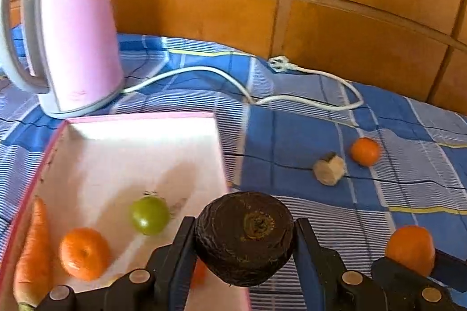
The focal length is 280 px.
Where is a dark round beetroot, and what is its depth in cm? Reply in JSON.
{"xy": [245, 230], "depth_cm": 10.7}
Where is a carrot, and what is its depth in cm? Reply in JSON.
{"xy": [32, 273], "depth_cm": 14.3}
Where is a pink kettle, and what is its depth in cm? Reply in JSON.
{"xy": [67, 13], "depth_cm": 24.8}
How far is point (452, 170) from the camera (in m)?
0.351
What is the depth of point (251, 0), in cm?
44.4
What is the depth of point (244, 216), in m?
0.111
